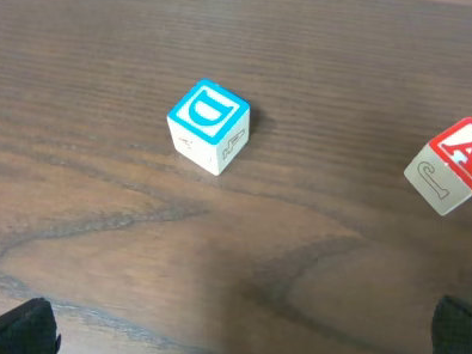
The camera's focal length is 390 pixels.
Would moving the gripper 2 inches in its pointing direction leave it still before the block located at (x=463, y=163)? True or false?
true

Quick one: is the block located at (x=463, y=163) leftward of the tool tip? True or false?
false

